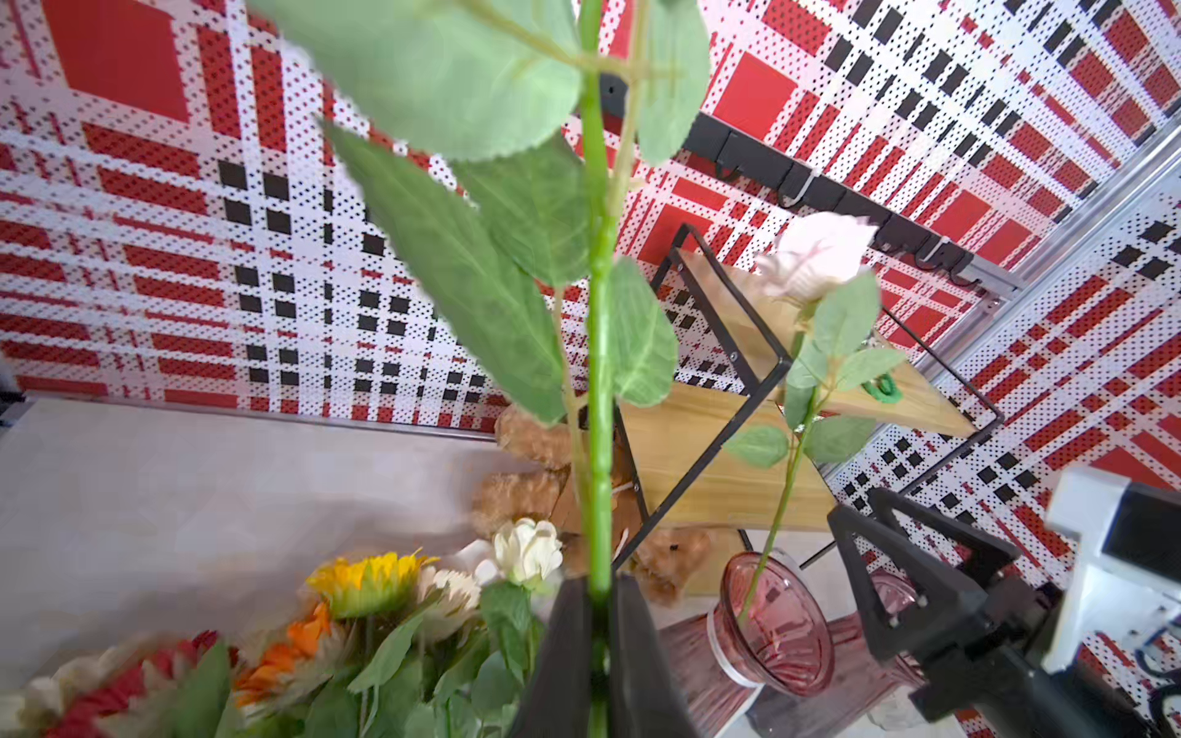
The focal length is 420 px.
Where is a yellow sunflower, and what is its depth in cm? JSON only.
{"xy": [363, 588], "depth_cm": 33.0}
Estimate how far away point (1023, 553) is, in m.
0.603
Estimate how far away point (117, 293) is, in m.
0.405
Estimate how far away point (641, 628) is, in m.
0.075
